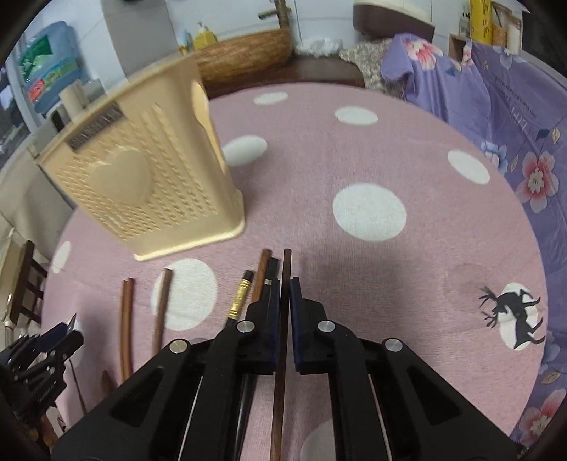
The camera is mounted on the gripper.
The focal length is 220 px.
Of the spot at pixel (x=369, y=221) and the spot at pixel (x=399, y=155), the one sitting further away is the spot at pixel (x=399, y=155).
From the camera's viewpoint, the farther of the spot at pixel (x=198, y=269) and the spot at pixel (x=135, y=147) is the spot at pixel (x=198, y=269).
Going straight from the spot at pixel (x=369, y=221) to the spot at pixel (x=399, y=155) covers 11.8 cm.
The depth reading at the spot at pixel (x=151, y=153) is 11.1 cm.
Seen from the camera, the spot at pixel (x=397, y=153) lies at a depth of 23.4 cm.
